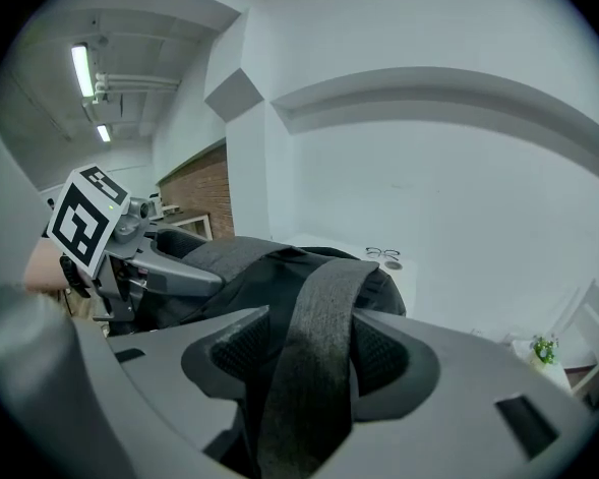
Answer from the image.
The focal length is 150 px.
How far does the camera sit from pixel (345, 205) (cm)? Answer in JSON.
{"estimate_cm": 74.8}

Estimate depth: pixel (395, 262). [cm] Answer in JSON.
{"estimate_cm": 57.8}

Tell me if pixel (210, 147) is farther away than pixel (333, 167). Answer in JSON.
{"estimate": true}

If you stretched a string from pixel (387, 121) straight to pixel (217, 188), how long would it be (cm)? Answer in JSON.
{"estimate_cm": 170.4}

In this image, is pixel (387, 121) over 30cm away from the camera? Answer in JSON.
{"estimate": true}

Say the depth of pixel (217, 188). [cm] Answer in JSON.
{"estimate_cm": 157.2}

